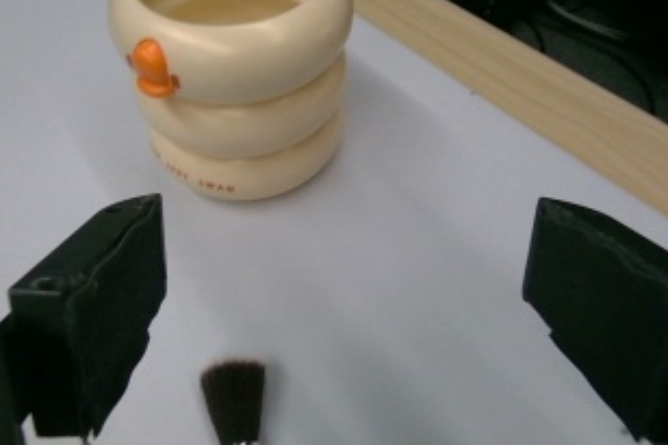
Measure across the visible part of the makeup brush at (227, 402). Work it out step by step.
Actual size ≈ 2.0 cm
Edges: (207, 402), (261, 402)
Size in the image = 261 - 207 = 54 px
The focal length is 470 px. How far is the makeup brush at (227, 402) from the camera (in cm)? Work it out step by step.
Depth = focal length × actual size / size in the image = 470 × 2.0 / 54 = 17.4 cm
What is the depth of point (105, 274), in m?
0.07
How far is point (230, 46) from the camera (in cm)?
16.7
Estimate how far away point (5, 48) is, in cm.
32.3
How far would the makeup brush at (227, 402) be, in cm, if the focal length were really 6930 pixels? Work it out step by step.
Depth = focal length × actual size / size in the image = 6930 × 2.0 / 54 = 256.7 cm
